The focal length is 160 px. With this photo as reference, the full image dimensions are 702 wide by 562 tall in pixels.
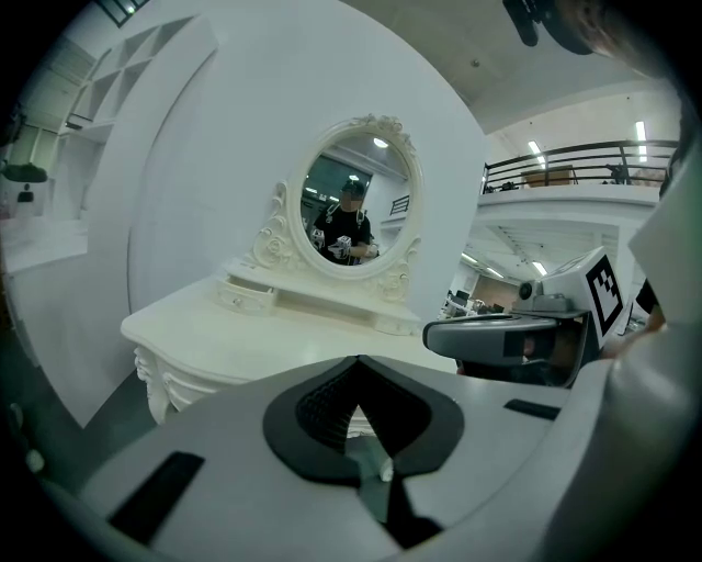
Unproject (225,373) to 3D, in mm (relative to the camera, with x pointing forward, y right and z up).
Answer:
(229, -227, -170)

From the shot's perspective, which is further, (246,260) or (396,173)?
(396,173)

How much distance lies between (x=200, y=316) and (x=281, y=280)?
27.3 centimetres

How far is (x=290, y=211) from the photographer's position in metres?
0.55

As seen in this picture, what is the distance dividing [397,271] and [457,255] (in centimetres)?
40.9

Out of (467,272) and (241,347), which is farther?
(467,272)

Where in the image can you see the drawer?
(247, 295)

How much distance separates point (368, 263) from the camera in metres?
0.69

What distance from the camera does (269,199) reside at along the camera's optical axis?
0.54 meters

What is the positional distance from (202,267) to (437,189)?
3.556 ft

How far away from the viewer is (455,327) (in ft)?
0.35

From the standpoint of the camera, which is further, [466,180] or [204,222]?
[466,180]

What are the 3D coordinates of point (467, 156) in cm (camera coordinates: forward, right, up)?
(69.1, 64.5, 68.7)

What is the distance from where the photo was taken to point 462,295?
4506 mm

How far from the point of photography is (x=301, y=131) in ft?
1.63

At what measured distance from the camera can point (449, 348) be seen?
4.24 inches

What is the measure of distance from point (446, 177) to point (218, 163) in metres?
1.01

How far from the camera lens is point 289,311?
54.6 centimetres
